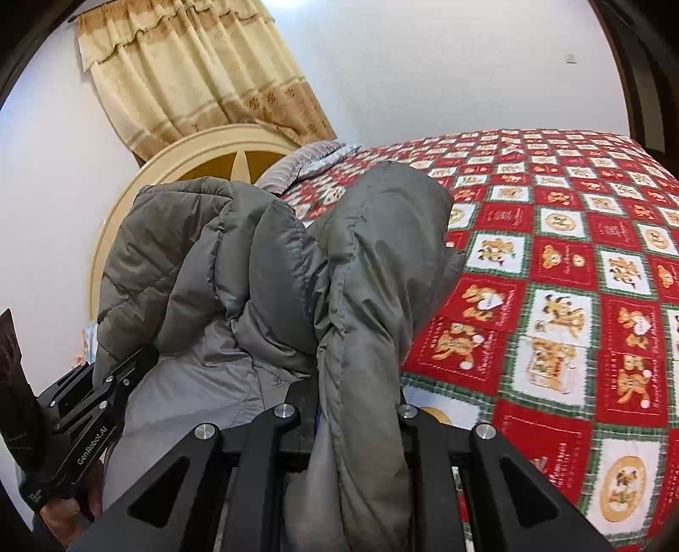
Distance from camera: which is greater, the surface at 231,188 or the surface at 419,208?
The surface at 231,188.

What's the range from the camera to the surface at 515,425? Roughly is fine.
15 cm.

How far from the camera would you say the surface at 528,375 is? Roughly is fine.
17 cm.

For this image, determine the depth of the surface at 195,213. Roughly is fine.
14 cm.

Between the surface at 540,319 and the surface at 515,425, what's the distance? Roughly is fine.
11 cm.

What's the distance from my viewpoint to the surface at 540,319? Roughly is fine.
20 cm.

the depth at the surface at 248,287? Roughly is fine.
13 cm.

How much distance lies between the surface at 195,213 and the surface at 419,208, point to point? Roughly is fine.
13 cm.

